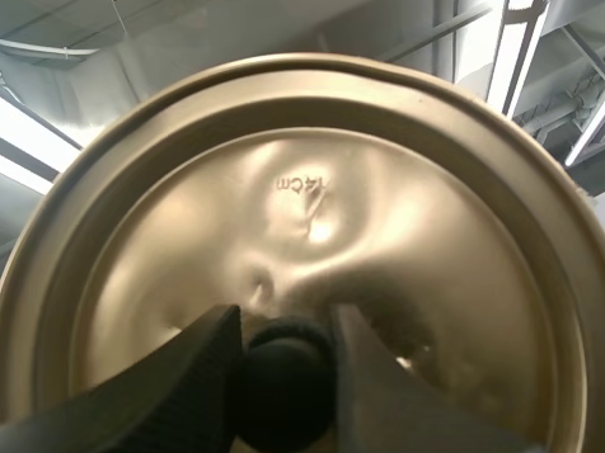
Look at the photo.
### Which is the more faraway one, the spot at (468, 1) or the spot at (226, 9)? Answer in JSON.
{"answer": "spot at (468, 1)"}

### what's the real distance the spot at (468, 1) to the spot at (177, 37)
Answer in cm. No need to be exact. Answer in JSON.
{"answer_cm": 119}

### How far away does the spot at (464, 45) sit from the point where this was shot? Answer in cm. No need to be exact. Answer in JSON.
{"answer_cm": 222}

